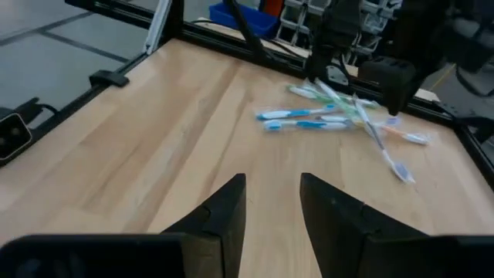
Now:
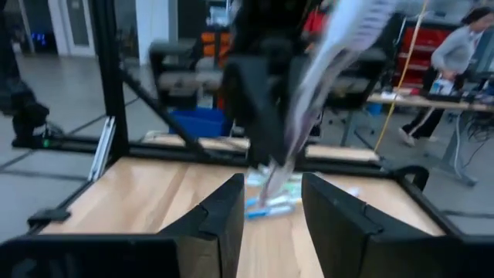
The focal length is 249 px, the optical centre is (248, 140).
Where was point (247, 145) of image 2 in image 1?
[306, 54]
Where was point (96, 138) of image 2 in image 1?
[148, 10]
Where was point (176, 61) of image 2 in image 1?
out of view
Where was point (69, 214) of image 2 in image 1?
[127, 80]
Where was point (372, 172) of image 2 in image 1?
[434, 114]
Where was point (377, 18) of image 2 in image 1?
out of view
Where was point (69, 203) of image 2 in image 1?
[128, 69]
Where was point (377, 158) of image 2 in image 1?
[440, 101]
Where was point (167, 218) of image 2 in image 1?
[220, 108]
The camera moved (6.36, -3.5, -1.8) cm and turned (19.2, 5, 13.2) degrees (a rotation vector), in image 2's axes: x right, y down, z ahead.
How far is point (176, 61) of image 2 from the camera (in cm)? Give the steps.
Match in image 1: out of view, so can't triangulate
Depth by eye ≈ 18.6 cm
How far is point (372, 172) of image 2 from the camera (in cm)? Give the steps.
Match in image 1: (434, 114)
Lens distortion: small
With the camera's turn undone = (434, 114) rotated by (-19.2, -5, -13.2) degrees = (401, 159)
Shift in x = 401 - 372 = 29 px
Pixels from centre = 401 - 248 = 153 px
Depth = (focal length × move right - pixels from centre × move ahead) / shift = (249 × 6.36 - 153 × (-1.8)) / 29 = (1583.64 - (-275.4)) / 29 = 1859.04 / 29 = 64.1 cm
